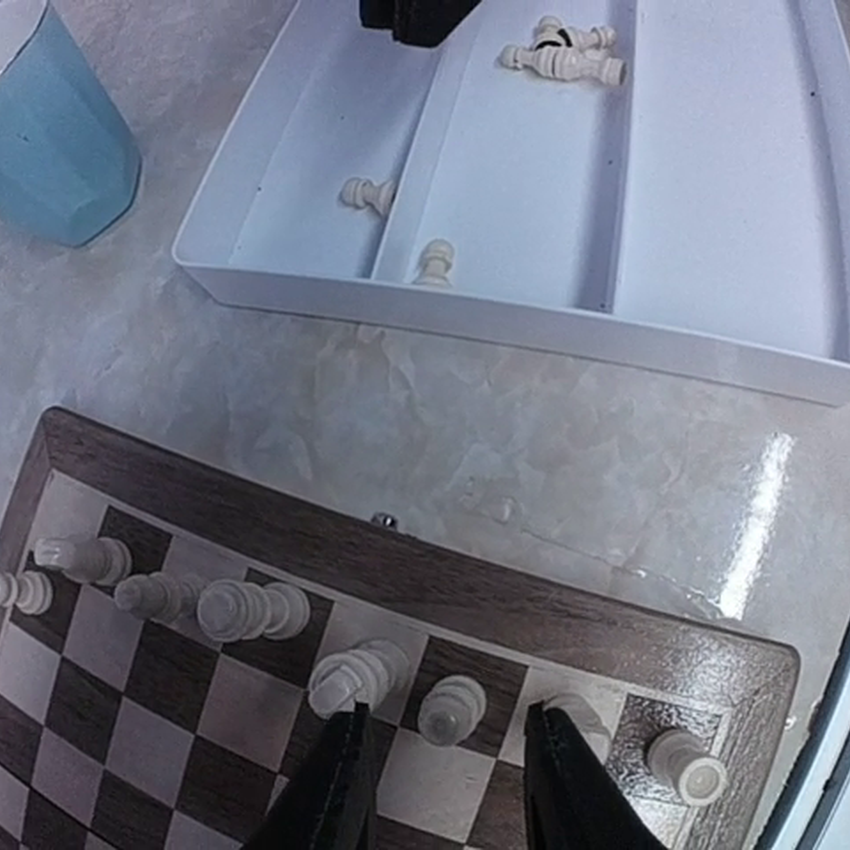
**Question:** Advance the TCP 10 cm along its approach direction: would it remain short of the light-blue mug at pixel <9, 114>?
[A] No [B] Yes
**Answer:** [B]

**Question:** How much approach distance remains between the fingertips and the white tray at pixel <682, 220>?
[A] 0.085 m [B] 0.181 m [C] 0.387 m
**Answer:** [B]

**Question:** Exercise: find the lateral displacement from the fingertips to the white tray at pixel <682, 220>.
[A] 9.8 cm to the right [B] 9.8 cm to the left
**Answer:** [A]

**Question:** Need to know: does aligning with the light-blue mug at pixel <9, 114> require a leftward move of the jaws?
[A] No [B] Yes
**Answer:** [B]

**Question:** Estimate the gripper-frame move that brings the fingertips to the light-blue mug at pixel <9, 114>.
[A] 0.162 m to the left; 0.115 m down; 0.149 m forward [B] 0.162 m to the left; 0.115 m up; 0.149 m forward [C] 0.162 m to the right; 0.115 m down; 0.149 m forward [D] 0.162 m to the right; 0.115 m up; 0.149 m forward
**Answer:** [B]

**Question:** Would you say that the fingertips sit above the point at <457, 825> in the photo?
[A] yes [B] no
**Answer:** [A]

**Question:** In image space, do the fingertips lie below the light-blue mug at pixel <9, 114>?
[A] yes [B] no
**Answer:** [A]

